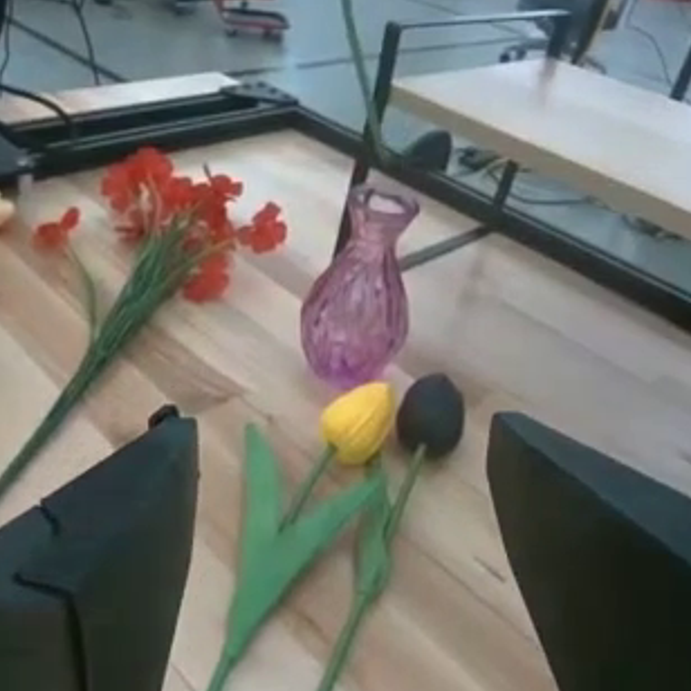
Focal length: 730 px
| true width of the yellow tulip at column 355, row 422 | 4.1 centimeters |
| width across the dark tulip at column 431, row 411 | 3.3 centimeters |
